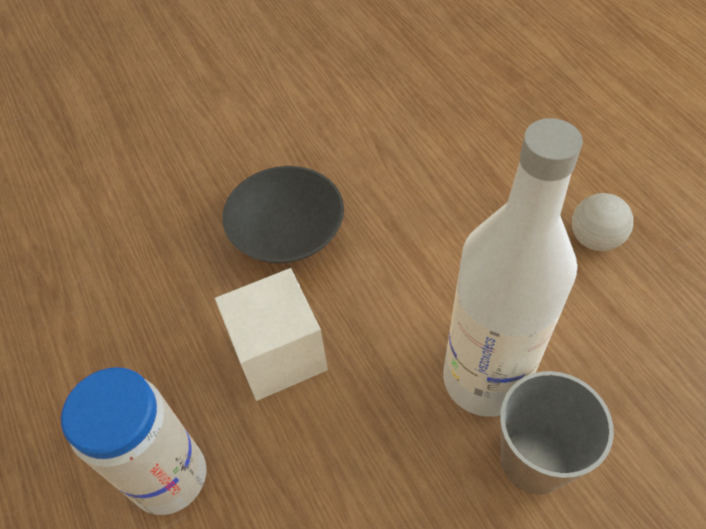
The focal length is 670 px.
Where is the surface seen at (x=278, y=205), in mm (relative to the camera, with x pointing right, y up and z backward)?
(-80, 64, -722)

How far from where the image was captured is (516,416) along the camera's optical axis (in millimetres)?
546

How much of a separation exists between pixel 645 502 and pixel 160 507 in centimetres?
38.5

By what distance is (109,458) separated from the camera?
1.424 feet

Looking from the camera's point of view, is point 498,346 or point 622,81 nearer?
point 498,346

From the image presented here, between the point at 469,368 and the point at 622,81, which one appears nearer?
the point at 469,368

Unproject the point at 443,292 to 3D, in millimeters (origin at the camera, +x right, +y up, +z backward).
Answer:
(89, -28, -656)

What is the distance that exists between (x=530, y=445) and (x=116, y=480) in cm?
32.8

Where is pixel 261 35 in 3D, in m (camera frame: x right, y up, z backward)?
(-0.121, 0.302, -0.889)

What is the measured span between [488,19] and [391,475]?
0.613 meters

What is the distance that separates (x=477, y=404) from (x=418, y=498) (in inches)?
3.60

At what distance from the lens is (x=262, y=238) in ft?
2.289

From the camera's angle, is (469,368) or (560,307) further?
(469,368)

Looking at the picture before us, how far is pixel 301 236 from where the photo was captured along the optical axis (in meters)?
0.697

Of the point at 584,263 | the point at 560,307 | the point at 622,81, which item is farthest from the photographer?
the point at 622,81

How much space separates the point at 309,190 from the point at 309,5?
34.2 cm

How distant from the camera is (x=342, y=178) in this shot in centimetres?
74.4

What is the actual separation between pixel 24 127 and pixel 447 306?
1.819ft

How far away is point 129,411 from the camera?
1.436 feet

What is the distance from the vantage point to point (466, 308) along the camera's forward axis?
1.543 feet

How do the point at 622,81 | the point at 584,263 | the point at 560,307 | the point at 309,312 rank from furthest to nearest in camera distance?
1. the point at 622,81
2. the point at 584,263
3. the point at 309,312
4. the point at 560,307

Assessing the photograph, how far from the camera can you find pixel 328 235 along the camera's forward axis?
0.680m

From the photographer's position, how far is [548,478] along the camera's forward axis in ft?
1.570
